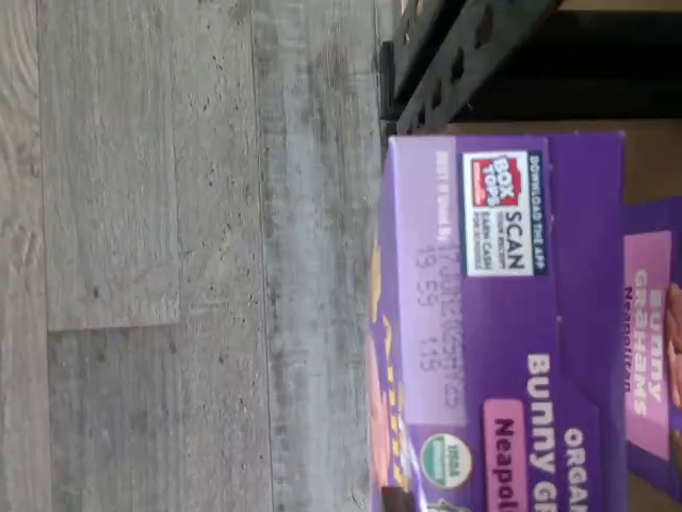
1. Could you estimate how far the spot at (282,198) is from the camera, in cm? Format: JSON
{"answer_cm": 44.1}
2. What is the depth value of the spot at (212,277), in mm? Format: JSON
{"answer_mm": 434}
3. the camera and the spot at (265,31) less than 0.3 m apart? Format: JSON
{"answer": false}
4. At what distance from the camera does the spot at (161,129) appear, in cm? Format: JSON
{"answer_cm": 43.5}
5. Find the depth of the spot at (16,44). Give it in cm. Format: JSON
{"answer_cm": 42.9}
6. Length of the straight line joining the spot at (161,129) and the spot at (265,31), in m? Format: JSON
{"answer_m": 0.098}
